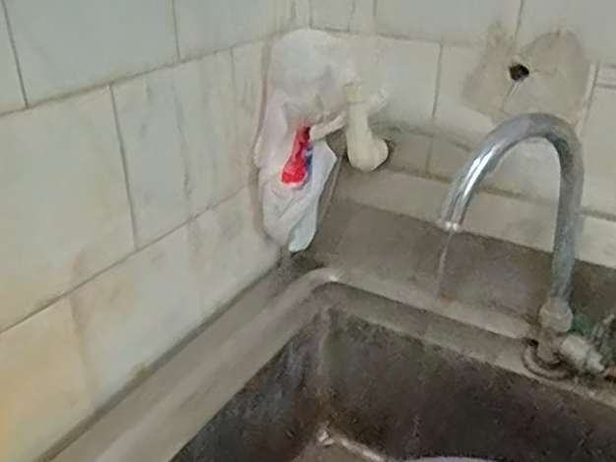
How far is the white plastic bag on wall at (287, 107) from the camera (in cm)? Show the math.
Opposite edges: (324, 32), (276, 242)
Actual span ≈ 22.8 cm
Apparent span = √((324 − 276)² + (242 − 32)²) = 215 px
Focal length ≈ 610 px
Depth = focal length × actual span ÷ apparent span = 610 × 22.8 ÷ 215 = 64.7 cm
